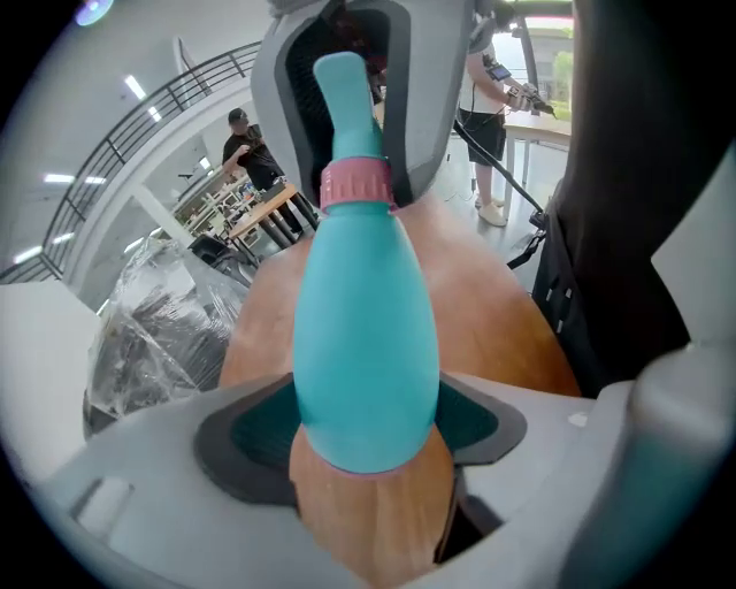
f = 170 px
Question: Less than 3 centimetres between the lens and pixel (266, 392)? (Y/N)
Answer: N

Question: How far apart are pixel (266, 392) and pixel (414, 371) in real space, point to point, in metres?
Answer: 0.055

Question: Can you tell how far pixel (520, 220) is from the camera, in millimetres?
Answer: 1159

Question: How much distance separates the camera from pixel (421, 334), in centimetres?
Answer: 5.7

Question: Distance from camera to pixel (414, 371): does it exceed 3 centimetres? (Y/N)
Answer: Y

